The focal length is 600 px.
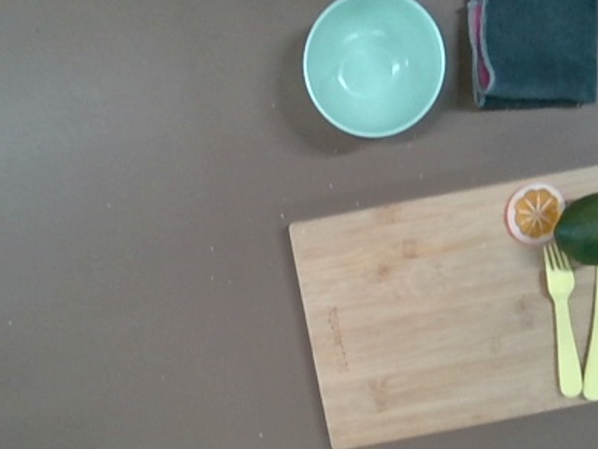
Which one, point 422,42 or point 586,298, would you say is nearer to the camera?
point 422,42

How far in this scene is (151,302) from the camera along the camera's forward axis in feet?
1.935

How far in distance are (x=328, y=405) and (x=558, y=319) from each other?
24.4cm

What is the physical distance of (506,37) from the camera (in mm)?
544

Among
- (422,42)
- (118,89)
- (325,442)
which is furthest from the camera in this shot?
(325,442)

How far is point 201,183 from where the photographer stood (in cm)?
57.8

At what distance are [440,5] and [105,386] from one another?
1.631 feet

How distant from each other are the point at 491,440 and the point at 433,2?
0.443 m

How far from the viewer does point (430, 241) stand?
0.573 metres

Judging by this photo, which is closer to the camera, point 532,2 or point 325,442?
point 532,2

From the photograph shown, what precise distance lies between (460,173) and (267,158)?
0.615 ft

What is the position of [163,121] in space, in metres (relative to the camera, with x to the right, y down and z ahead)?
(-0.129, -0.097, 0.571)

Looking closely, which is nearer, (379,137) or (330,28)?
(330,28)

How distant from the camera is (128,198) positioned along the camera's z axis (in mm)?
578

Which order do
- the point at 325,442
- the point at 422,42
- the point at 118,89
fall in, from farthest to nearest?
1. the point at 325,442
2. the point at 118,89
3. the point at 422,42

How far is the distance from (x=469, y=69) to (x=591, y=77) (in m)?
0.110

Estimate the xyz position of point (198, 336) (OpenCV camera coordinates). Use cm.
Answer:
(-10.2, 11.3, 59.4)

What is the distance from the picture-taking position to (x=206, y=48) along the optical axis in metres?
0.564

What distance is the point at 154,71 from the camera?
0.566 m

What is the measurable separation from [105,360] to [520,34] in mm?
506

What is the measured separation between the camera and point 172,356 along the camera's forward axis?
596 mm

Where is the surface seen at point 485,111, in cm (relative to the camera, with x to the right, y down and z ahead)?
(17.8, -10.8, 57.4)

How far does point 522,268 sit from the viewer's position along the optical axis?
1.891 ft
